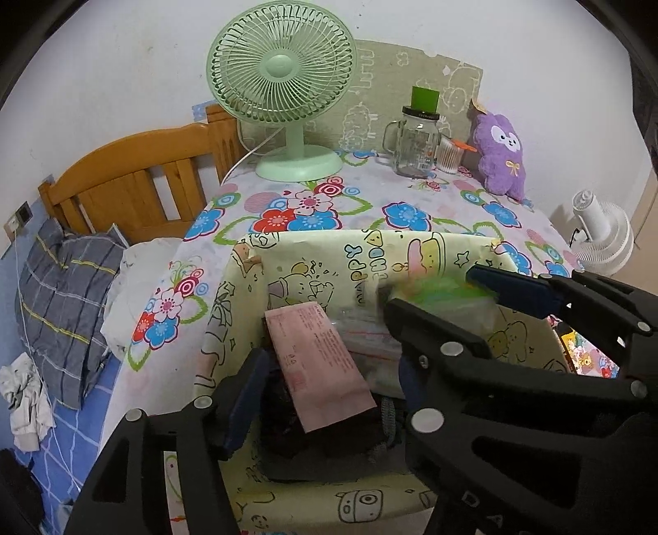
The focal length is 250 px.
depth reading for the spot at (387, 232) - 160 mm
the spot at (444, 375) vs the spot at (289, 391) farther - the spot at (289, 391)
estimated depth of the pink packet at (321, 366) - 135 mm
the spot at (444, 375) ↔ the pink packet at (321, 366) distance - 82 mm
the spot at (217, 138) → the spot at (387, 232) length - 531 mm
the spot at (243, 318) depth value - 140 mm
